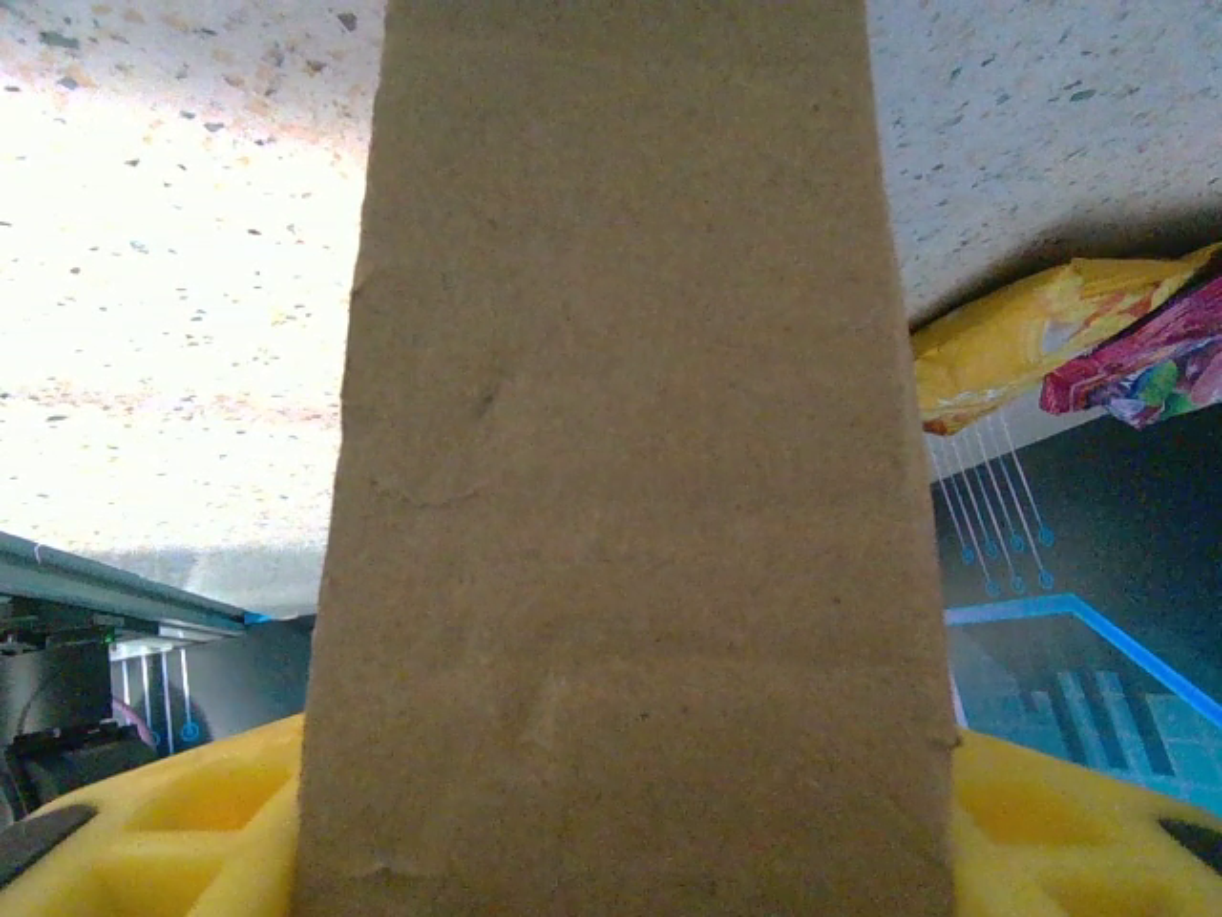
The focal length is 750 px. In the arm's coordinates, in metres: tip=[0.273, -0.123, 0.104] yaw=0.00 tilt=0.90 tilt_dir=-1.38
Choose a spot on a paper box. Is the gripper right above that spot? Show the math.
Paper box: pixel (611, 480)
Going straight down, the gripper lands at: (470, 82)
Offset right in the image ~ 0.006 m
Offset up in the image ~ 0.041 m, after correcting for the viewing angle (in raw pixels, the point is below the landing spot)
Image right, in the arm's axes = (cos(yaw), sin(yaw)) = (cos(0.00), sin(0.00)) = (1.000, 0.000)
Image up, in the arm's axes = (-sin(yaw), cos(yaw)) = (0.000, 1.000)
Move = offset right * image right + offset up * image up = 0.006 * (1.000, 0.000) + 0.041 * (0.000, 1.000) = (0.006, 0.041) m
New position = tip + move = (0.273, -0.123) + (0.006, 0.041) = (0.279, -0.082) m
Length of the move = sqrt(0.006**2 + 0.041**2) = 0.041 m
Lined up (within 0.02 m)? 0.041 >= 0.02, so no
